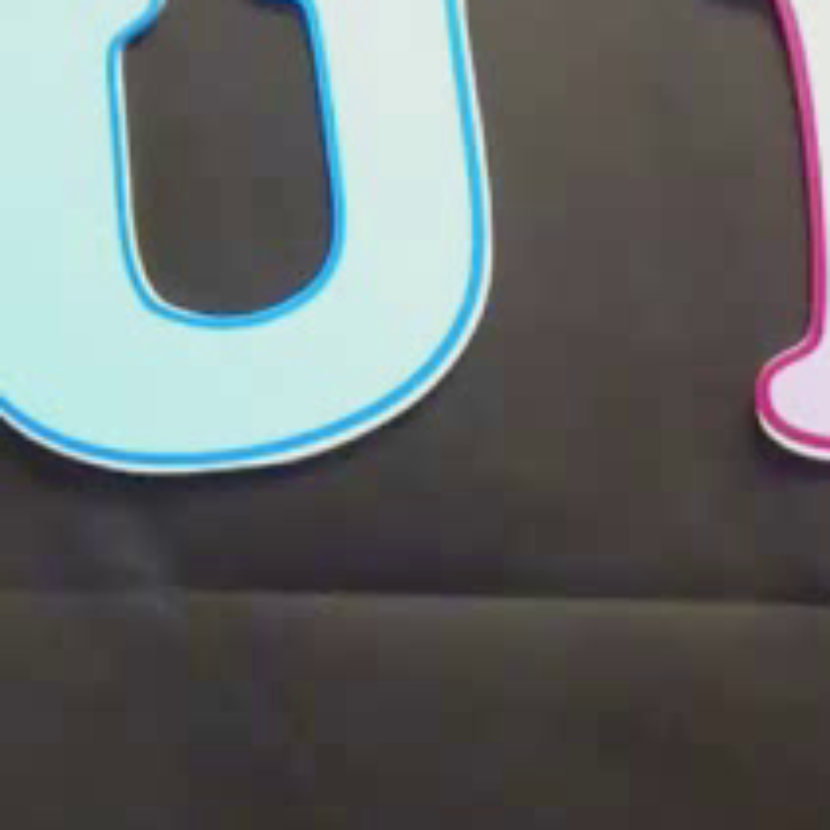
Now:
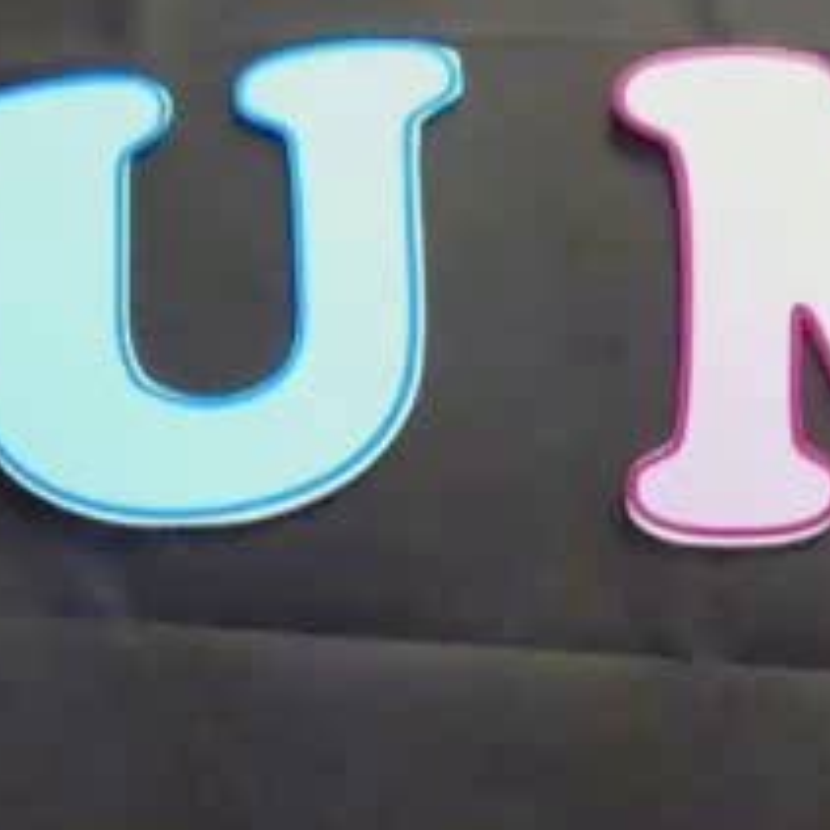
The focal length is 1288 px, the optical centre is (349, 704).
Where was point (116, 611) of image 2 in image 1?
[152, 579]
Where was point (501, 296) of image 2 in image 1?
[580, 176]
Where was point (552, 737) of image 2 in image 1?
[687, 708]
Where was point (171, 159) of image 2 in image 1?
[169, 43]
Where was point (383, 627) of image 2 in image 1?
[471, 581]
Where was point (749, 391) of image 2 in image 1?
out of view
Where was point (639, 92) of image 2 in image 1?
out of view
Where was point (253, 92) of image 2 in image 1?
out of view
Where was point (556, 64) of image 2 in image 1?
out of view
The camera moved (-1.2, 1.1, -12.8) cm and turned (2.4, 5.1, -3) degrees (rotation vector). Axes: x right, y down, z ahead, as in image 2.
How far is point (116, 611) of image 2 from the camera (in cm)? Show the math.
In image 1: (152, 579)
Lens distortion: too large to triangulate
Depth by eye ≈ 73.1 cm
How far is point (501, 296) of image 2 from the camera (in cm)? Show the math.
In image 1: (580, 176)
Lens distortion: too large to triangulate
Depth by eye ≈ 65.1 cm
